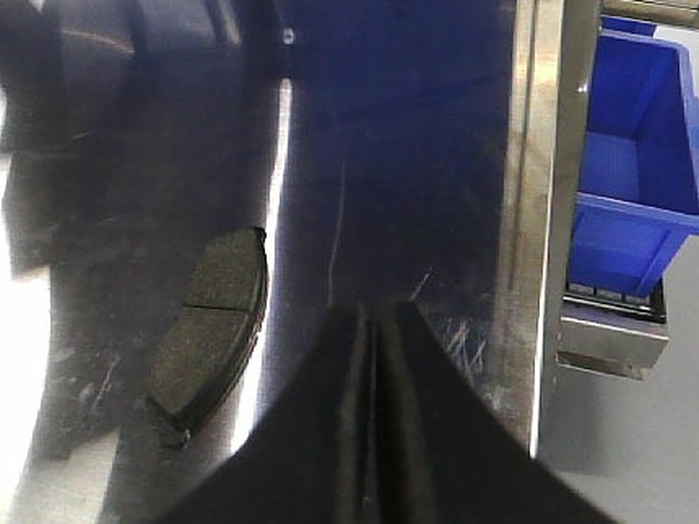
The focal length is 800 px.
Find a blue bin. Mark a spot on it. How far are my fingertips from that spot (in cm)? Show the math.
Where the fingertips would meet: pixel (370, 361), depth: about 12.0 cm
Blue bin: pixel (652, 155), depth: about 116.2 cm
Ahead = object depth - fingertip depth = 116.2 - 12.0 = 104.2 cm
Right of the fingertips: about 40.9 cm
Down from the fingertips: about -3.8 cm
Total distance = sqrt(ahead^2 + right^2 + down^2) = sqrt(104.2^2 + 40.9^2 + (-3.8)^2) = 112.0 cm
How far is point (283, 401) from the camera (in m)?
0.09
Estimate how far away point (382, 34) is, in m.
0.54
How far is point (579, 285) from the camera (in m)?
1.09
